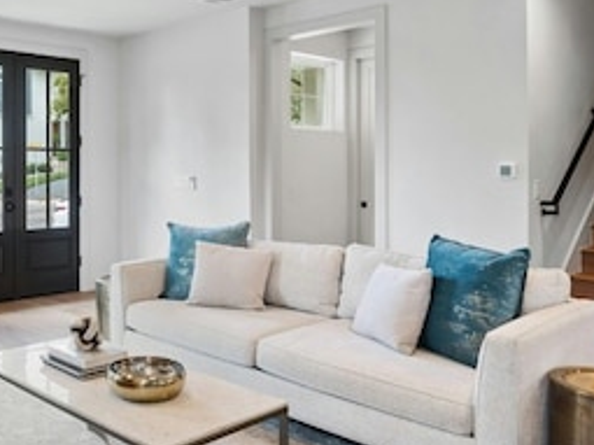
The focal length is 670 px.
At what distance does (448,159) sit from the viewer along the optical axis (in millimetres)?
4943

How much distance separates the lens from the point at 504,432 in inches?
101

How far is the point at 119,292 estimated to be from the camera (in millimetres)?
3851

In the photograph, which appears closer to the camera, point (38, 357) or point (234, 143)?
point (38, 357)

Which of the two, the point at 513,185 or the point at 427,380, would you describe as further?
the point at 513,185

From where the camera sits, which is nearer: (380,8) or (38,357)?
(38,357)

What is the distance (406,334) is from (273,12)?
350 centimetres

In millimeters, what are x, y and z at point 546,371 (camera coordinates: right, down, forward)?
(845, 522, 2736)

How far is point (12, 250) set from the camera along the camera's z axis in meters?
5.83

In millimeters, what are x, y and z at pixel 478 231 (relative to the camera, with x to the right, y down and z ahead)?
(1131, 42, 4858)

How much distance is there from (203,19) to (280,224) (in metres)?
1.97

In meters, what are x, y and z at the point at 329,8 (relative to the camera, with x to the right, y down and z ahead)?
(0.22, -1.70, 5.38)

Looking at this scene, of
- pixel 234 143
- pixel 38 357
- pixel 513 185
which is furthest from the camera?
pixel 234 143

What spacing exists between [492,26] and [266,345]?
2.74 metres

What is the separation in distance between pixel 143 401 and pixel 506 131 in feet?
10.6

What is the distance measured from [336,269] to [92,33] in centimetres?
403

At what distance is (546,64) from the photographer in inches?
189

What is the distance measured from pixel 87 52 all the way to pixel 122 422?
5034 millimetres

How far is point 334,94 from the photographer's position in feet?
23.2

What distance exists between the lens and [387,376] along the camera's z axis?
2830 mm

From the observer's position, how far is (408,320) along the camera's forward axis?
309cm

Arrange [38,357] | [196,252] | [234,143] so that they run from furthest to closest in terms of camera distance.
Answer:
[234,143]
[196,252]
[38,357]

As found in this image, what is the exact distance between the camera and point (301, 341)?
3180mm
